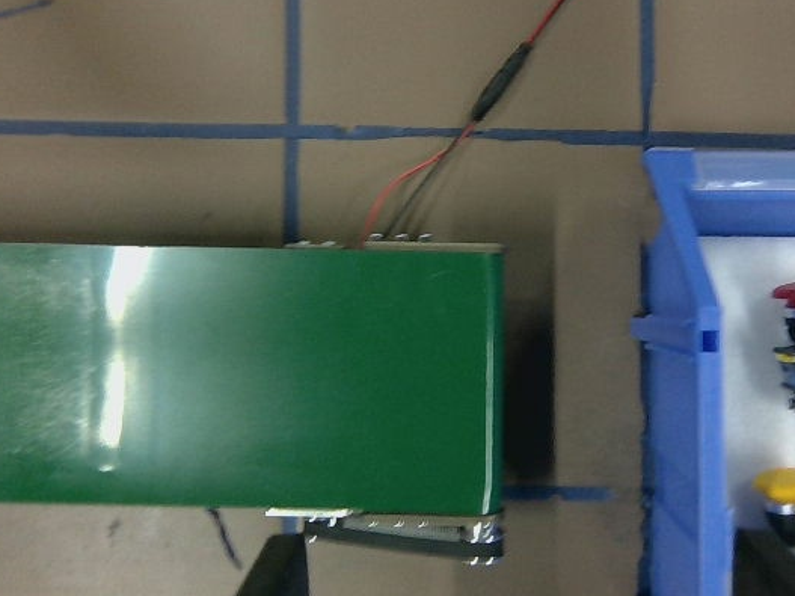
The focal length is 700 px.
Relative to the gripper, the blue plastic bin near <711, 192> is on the right.
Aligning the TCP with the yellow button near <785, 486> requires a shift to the right.
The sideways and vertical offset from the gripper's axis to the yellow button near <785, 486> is 18.0 centimeters right and 8.2 centimeters down.
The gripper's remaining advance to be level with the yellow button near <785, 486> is 25.4 centimeters.
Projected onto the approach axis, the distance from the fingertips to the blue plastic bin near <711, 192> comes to 24.7 centimeters.
